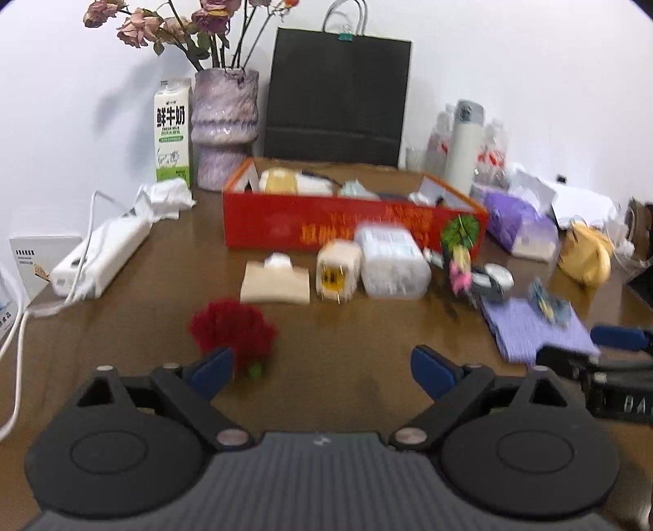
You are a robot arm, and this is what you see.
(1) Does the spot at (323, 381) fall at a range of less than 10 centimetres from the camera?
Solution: no
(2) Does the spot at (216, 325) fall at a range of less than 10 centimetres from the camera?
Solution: no
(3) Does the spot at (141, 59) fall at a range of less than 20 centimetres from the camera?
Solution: no
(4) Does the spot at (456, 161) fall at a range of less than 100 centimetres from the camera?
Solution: yes
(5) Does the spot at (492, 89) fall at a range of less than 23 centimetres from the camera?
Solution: no
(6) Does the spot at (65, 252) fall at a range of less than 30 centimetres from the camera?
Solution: no
